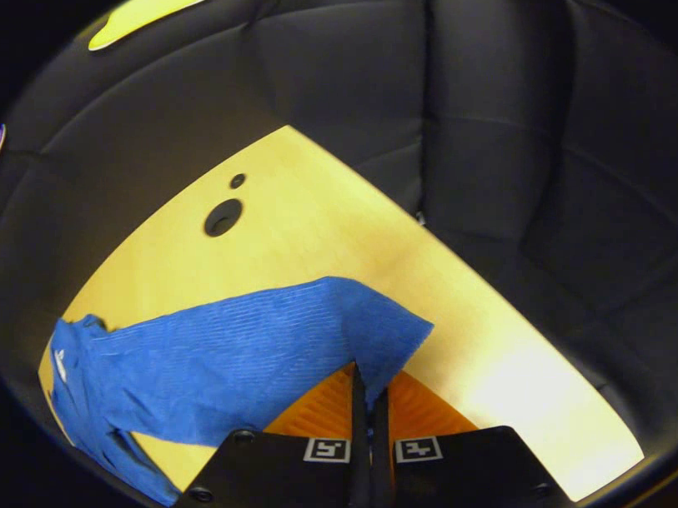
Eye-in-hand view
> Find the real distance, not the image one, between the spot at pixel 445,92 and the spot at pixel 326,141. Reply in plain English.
Straight-line distance, the spot at pixel 445,92 to the spot at pixel 326,141: 240 millimetres.
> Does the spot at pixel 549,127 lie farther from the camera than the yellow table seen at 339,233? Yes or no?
yes
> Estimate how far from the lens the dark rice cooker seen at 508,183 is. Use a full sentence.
This image doesn't seem to have a dark rice cooker in it.
